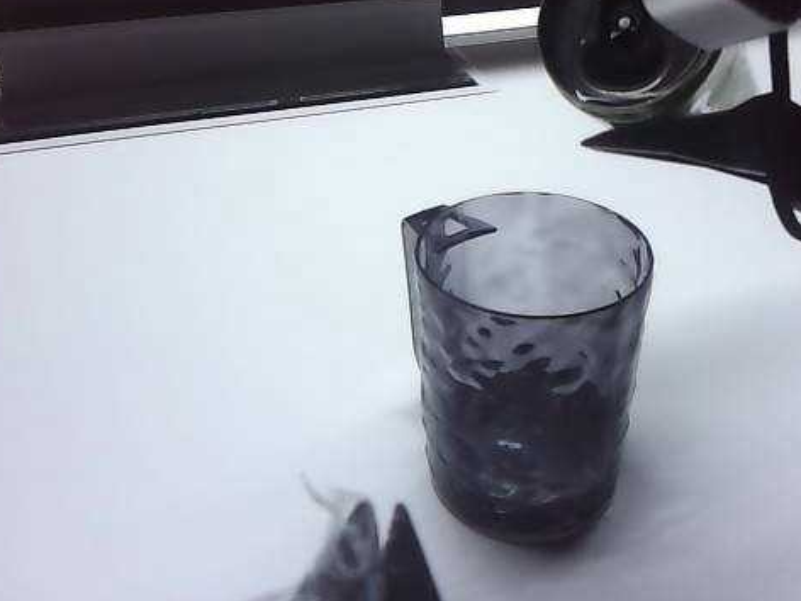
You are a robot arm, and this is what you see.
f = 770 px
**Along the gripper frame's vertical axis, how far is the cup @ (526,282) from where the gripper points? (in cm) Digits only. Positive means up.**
-8.4

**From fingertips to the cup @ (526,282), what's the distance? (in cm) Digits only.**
20.6

